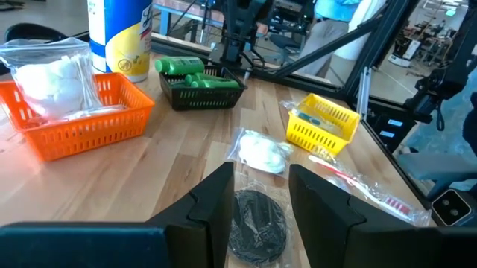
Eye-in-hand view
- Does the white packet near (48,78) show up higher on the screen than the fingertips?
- yep
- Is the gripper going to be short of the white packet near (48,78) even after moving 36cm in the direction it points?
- nope
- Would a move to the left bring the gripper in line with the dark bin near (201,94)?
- yep
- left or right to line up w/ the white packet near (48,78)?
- left
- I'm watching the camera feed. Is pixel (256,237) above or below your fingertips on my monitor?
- below
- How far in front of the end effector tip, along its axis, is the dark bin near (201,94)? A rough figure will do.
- 13in
